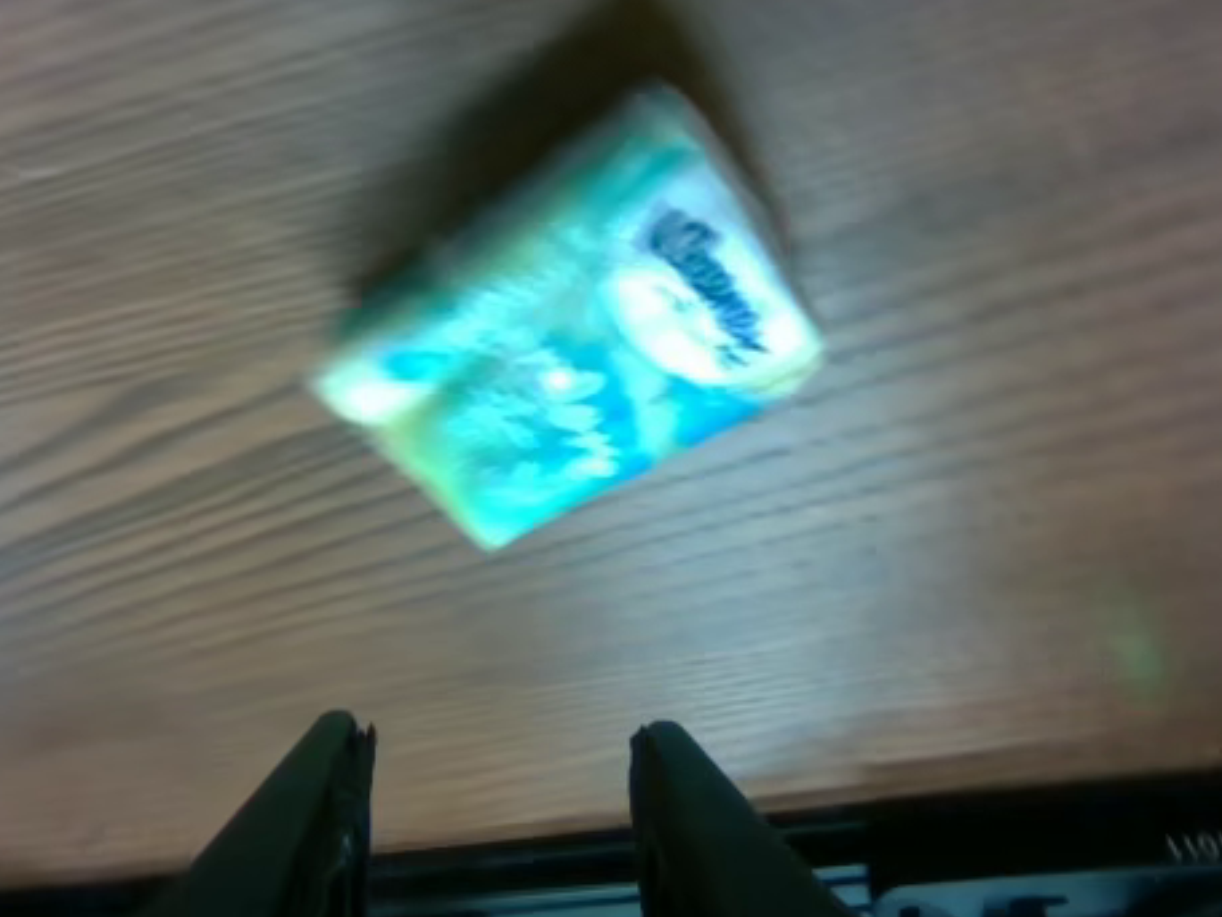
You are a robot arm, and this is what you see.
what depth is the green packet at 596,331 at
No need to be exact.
0.14 metres.
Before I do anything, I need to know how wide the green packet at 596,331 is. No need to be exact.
0.05 metres.
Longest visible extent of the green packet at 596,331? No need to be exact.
0.07 metres.
